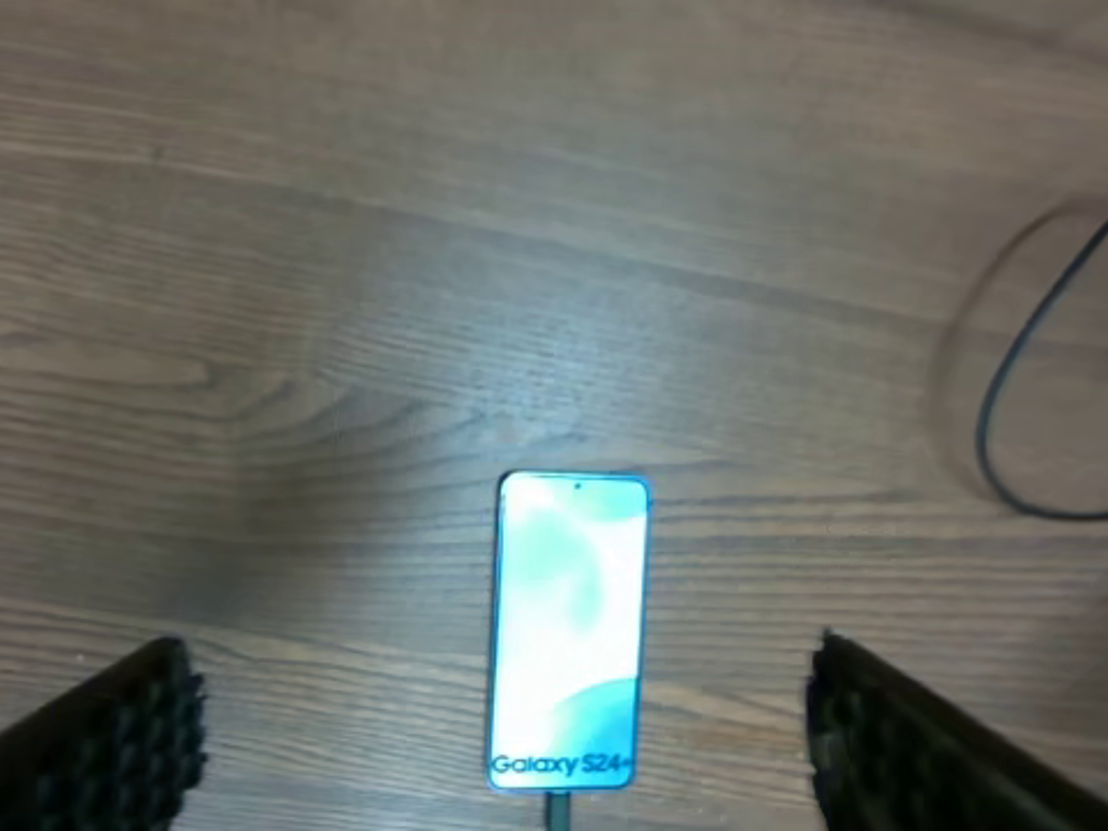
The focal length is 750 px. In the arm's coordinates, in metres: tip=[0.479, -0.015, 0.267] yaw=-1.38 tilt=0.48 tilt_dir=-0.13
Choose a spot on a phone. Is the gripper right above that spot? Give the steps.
Phone: at (571, 612)
Going straight down, the gripper lands at: (390, 482)
Offset right in the image ~ 0.088 m
Offset up in the image ~ -0.064 m
Image right, in the arm's axes = (cos(yaw), sin(yaw)) = (cos(-1.38), sin(-1.38)) = (0.190, -0.982)
Image up, in the arm's axes = (-sin(yaw), cos(yaw)) = (0.982, 0.190)
Move = offset right * image right + offset up * image up = 0.088 * (0.190, -0.982) + (-0.064) * (0.982, 0.190) = (-0.046, -0.099) m
Target = tip + move = (0.479, -0.015) + (-0.046, -0.099) = (0.433, -0.114) m
Distance to move = sqrt((-0.046)**2 + (-0.099)**2) = 0.109 m
Lined up (within 0.02 m)? 0.109 >= 0.02, so no
